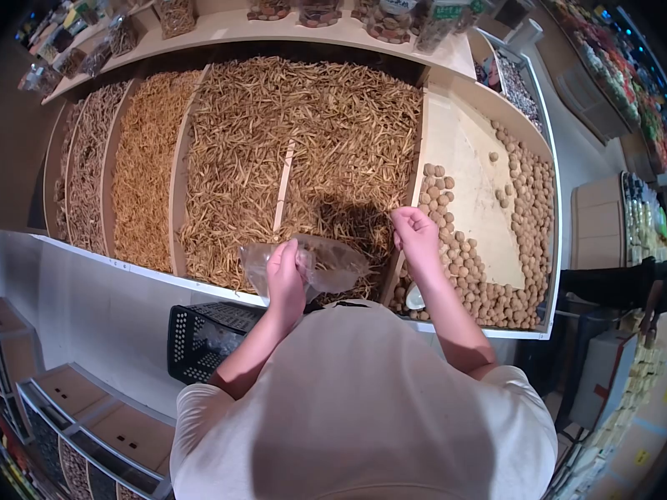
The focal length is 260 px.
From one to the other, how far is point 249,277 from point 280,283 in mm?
257

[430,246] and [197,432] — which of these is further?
[430,246]

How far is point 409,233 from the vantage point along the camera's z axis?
1.386 feet

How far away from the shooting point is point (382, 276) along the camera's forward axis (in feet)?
2.186

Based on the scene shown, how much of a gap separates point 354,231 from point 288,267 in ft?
0.833

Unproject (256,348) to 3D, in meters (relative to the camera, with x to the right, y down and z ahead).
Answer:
(-0.130, 0.165, 0.393)

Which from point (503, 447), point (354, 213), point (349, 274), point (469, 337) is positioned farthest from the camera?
point (354, 213)

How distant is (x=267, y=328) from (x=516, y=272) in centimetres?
81.6

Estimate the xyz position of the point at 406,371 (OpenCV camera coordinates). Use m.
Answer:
(0.091, 0.149, 0.282)

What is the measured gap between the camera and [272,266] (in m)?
0.411

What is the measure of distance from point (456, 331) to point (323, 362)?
254 mm

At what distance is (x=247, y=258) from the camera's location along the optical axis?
0.595 m

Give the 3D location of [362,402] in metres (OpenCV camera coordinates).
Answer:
(0.032, 0.163, 0.238)

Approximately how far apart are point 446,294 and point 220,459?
1.349 ft

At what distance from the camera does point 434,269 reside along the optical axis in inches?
16.10

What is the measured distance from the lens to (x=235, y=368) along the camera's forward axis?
1.265ft

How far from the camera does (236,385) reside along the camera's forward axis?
36.1cm

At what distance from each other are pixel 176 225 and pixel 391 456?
68.6cm

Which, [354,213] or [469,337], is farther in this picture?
[354,213]

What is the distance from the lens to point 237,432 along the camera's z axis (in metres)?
0.203

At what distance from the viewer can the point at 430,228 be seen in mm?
430

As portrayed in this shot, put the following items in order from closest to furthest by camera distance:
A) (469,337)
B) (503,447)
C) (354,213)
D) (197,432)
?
(503,447) → (197,432) → (469,337) → (354,213)
